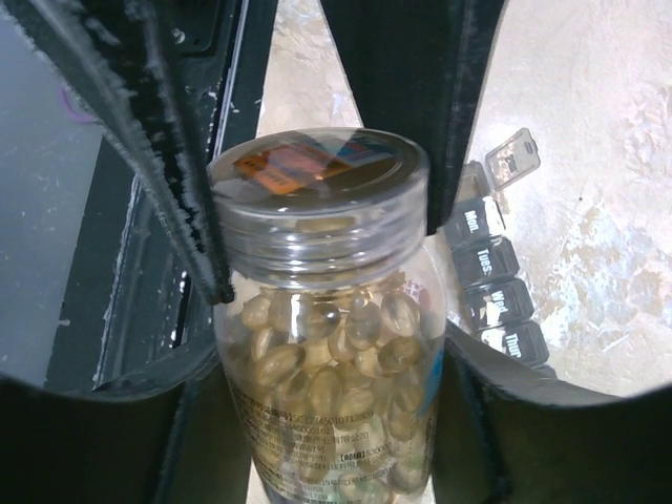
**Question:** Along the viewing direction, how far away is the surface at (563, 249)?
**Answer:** 28.4 cm

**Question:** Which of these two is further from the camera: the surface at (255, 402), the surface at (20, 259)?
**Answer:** The surface at (20, 259)

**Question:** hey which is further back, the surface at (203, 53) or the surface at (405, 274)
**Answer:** The surface at (203, 53)

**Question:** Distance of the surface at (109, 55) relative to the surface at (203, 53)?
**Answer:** 38.3 cm

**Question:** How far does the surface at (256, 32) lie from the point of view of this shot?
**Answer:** 37.7 cm

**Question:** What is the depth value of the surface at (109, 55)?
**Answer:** 4.5 cm

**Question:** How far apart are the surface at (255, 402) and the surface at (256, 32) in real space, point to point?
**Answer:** 38.6 cm

